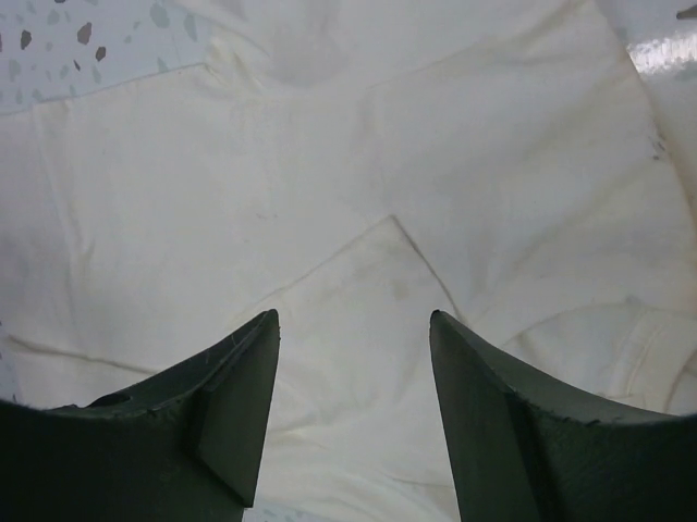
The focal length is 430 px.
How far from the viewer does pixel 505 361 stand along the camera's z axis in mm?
96

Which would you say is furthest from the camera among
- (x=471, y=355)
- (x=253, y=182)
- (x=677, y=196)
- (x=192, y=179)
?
(x=192, y=179)

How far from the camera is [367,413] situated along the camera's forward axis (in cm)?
31.8

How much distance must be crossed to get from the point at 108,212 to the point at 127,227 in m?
0.026

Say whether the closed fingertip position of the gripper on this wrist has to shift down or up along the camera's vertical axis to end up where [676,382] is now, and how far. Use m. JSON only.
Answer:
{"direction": "down", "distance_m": 0.042}

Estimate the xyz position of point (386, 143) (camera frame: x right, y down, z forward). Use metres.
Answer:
(0.017, -0.073, 0.251)

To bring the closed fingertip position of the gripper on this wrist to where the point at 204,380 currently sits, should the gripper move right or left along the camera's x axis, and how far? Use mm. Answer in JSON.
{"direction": "left", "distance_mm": 29}

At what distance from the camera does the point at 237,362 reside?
0.318 feet

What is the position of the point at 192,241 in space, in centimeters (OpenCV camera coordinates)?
(-13.2, -2.1, 34.2)

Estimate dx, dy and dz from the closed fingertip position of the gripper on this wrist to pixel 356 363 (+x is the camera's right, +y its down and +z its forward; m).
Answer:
(0.001, 0.051, 0.159)

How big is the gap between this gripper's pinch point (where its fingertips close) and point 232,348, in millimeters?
54

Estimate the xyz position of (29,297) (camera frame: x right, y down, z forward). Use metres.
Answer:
(-0.371, 0.034, 0.479)

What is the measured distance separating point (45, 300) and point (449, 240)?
0.455 meters

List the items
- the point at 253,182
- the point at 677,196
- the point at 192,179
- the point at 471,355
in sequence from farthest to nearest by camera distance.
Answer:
the point at 192,179 > the point at 253,182 > the point at 677,196 > the point at 471,355

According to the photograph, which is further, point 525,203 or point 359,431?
point 359,431

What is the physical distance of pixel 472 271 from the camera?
0.824ft

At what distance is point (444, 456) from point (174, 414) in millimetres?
274

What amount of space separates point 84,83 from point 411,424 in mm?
371

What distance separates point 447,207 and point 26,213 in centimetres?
43.3

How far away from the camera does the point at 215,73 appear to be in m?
0.288

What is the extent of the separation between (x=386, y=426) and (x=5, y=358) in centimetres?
53.5

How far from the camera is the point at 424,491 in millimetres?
317

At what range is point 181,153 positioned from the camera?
0.321 metres

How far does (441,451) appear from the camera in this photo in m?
0.300

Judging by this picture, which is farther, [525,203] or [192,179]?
[192,179]

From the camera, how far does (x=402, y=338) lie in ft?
0.938
